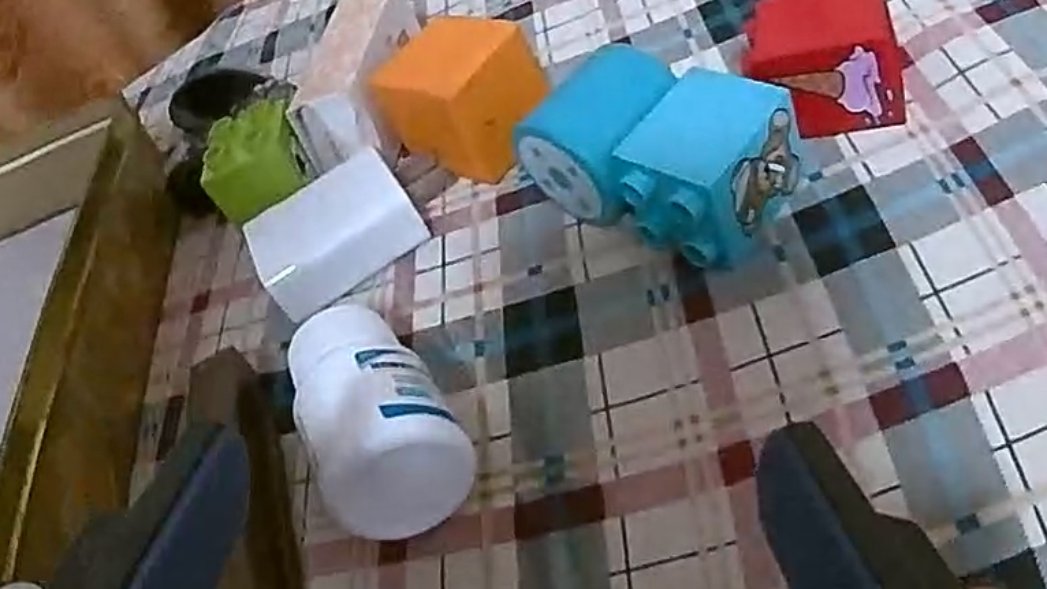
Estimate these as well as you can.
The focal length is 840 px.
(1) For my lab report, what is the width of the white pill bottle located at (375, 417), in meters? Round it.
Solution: 0.03 m.
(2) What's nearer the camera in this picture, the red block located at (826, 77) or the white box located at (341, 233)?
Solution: The red block.
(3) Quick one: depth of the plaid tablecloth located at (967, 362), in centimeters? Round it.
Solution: 16 cm.
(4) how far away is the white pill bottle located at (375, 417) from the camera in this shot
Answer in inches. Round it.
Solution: 7 in.
